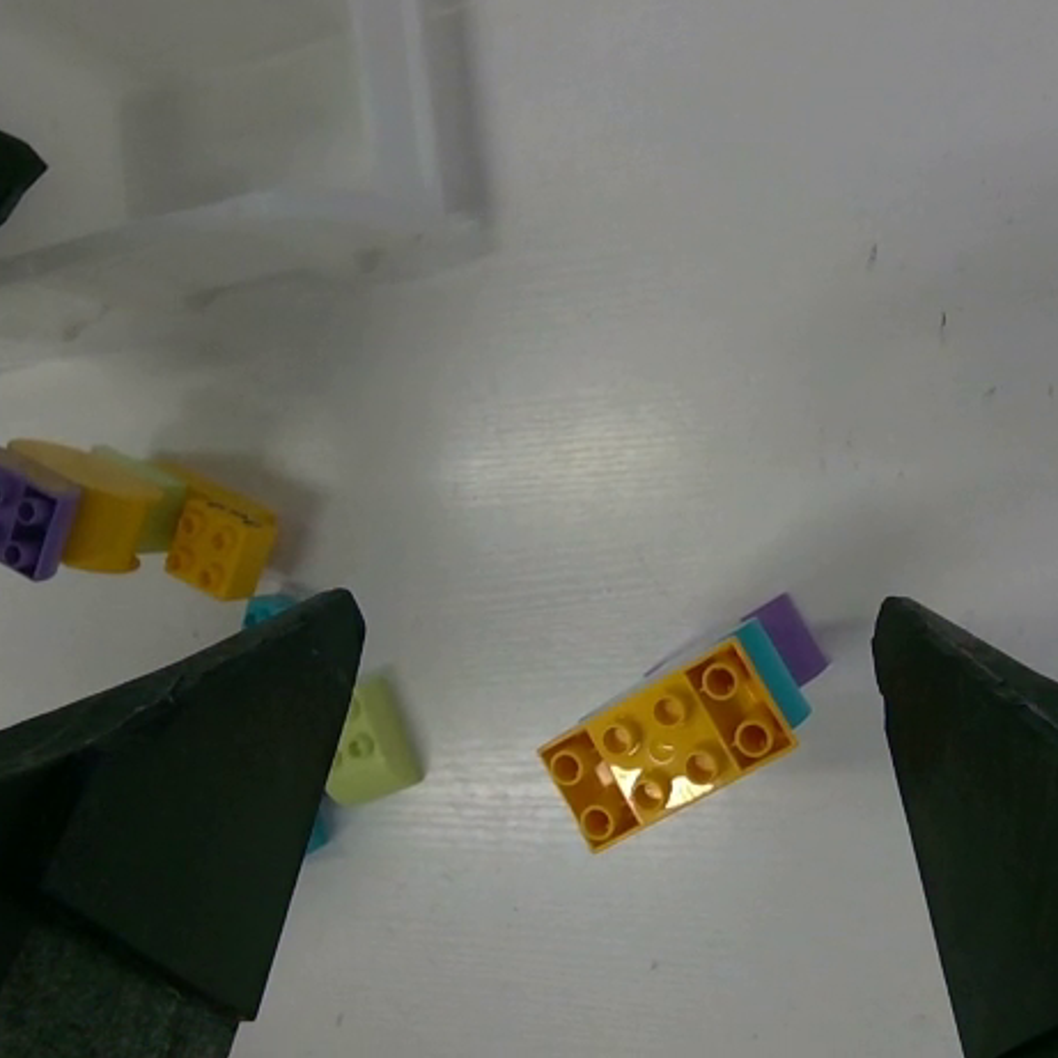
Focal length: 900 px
Q: From end to end, how long is the yellow brick at (x=705, y=726)?
A: 6.1 centimetres
Q: From where this photo was taken, how far away is the lime green brick at (x=375, y=767)?
A: 36.0 centimetres
Q: To grasp the yellow brick at (x=705, y=726), what opening width is needed?
A: 3.1 centimetres
Q: How far is it from the lime green brick at (x=375, y=767) over to the yellow brick at (x=705, y=726)?
A: 18.6 centimetres
Q: The yellow brick at (x=705, y=726) — depth?
A: 23.0 centimetres
